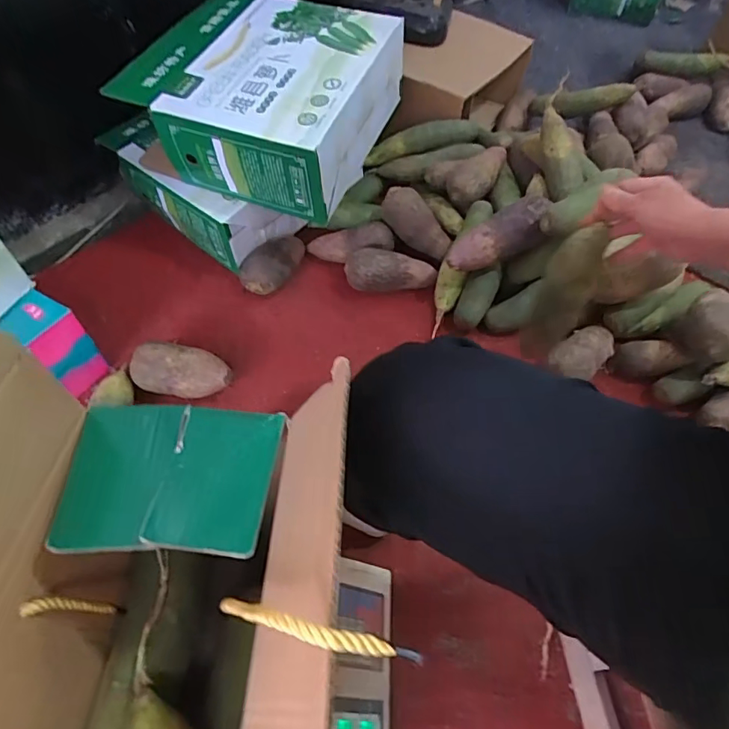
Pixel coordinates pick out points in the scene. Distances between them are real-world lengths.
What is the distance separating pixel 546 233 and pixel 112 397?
0.698 metres

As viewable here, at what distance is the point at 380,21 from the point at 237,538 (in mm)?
853

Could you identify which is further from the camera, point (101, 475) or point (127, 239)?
point (127, 239)

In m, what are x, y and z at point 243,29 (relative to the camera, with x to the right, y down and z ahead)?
(-0.203, -0.562, 0.828)

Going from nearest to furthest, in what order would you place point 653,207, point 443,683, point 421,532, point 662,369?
point 421,532
point 653,207
point 443,683
point 662,369

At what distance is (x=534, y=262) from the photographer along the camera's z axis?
0.815 meters

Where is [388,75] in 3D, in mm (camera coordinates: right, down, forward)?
(42, -498, 846)

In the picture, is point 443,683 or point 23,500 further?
point 443,683

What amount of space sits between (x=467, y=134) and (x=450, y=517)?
920 mm

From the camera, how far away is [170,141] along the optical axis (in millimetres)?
761

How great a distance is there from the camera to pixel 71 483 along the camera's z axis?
0.312 meters

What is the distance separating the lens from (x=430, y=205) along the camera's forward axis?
91.5cm

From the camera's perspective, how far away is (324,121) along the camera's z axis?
2.274ft

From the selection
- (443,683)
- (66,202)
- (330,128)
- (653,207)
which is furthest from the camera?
(66,202)

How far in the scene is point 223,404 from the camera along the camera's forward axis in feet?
2.473

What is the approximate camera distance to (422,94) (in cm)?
102.8

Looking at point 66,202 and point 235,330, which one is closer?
point 235,330

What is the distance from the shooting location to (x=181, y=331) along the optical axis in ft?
2.735

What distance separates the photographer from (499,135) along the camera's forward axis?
1080 millimetres

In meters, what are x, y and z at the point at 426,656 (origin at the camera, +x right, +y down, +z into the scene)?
(0.071, 0.330, 0.563)

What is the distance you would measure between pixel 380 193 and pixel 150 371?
1.990 ft

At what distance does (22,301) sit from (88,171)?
0.379 metres

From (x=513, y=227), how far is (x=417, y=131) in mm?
354
